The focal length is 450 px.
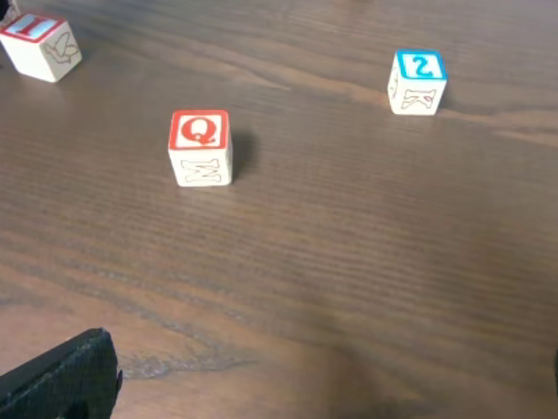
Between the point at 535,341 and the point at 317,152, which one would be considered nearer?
the point at 535,341

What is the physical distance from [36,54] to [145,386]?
0.22 meters

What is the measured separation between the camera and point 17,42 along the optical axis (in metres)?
0.30

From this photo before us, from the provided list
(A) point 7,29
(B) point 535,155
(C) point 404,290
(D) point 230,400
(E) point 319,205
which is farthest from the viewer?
(A) point 7,29

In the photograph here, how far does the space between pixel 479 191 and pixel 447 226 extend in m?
0.04

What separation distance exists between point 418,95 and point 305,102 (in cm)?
7.5

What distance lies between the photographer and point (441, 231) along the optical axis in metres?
0.24

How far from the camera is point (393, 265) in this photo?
232mm

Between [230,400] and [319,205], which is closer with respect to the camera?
[230,400]

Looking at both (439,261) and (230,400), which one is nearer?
(230,400)

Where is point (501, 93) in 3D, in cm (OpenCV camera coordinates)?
(16.2, -8.4, 30.9)

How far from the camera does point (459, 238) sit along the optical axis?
0.791 ft

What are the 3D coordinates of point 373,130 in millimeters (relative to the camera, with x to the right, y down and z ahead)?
(62, -52, 289)

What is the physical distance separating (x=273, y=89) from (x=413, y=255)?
15.1cm

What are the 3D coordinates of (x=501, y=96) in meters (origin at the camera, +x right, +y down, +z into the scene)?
(0.161, -0.082, 0.308)

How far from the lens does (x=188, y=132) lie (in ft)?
0.81

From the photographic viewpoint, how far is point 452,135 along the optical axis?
0.28 m

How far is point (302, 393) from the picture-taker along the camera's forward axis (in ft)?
0.65

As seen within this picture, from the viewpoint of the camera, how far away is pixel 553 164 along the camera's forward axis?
27.0cm

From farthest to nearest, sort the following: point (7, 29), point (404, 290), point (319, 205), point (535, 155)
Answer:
point (7, 29), point (535, 155), point (319, 205), point (404, 290)

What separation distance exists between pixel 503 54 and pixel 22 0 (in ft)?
1.25

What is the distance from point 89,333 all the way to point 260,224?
0.517 feet

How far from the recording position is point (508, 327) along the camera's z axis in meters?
0.21
